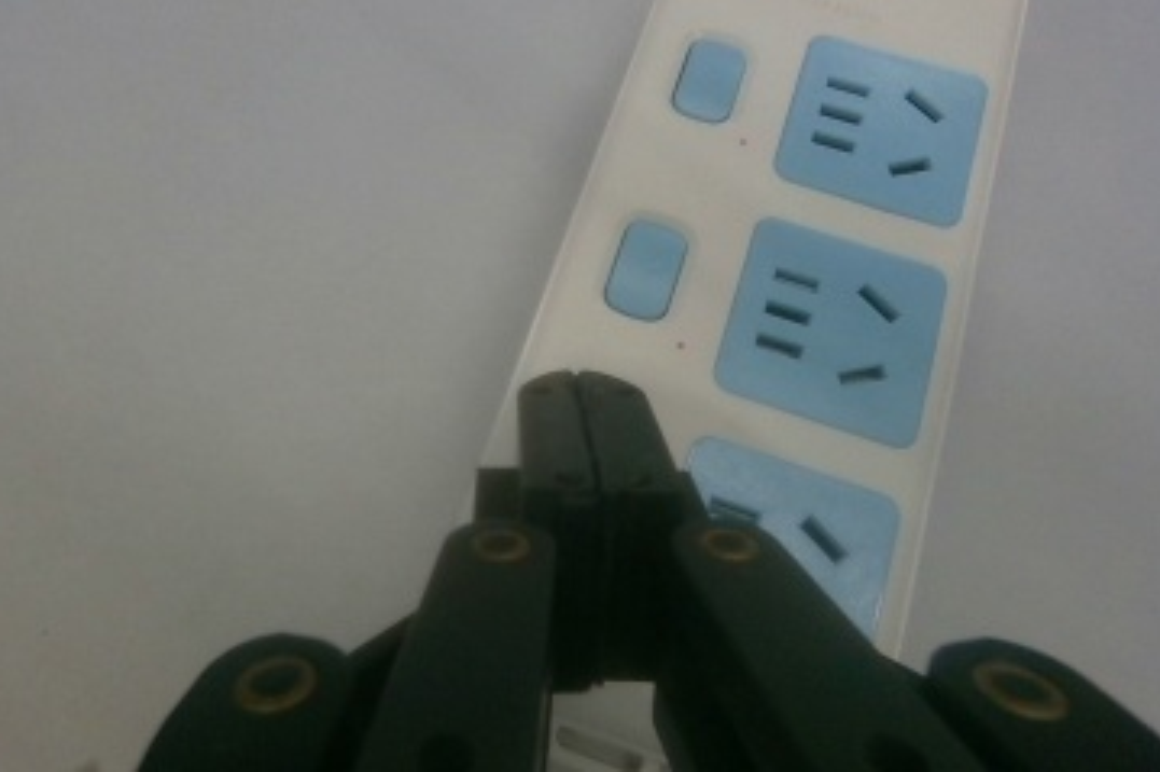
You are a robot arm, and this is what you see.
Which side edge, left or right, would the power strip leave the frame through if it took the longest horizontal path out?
left
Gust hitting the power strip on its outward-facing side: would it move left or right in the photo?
left
